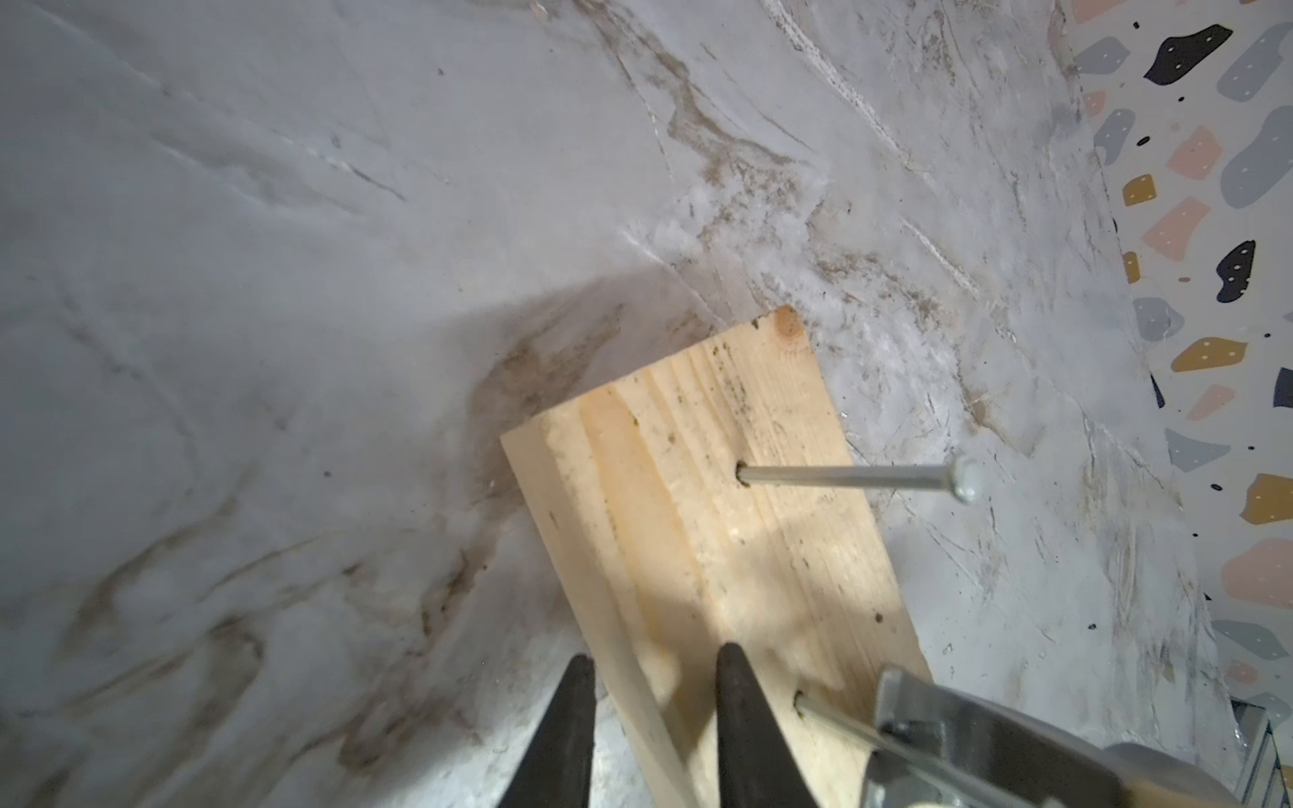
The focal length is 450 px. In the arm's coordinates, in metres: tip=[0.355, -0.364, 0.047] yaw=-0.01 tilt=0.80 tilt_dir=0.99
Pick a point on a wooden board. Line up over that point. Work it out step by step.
Wooden board: pixel (708, 524)
Where the gripper would land: (638, 677)
Error right in the image: about 0.012 m
Error up in the image: about 0.029 m
Image right, in the arm's axes = (cos(yaw), sin(yaw)) = (cos(-0.01), sin(-0.01)) = (1.000, -0.010)
Image up, in the arm's axes = (-sin(yaw), cos(yaw)) = (0.010, 1.000)
Move = error right * image right + error up * image up = 0.012 * (1.000, -0.010) + 0.029 * (0.010, 1.000) = (0.012, 0.029) m
Goal = tip + move = (0.355, -0.364) + (0.012, 0.029) = (0.367, -0.335) m
Length of the move = sqrt(0.012^2 + 0.029^2) = 0.031 m
Lined up before moving (within 0.02 m)? 0.031 >= 0.02, so no
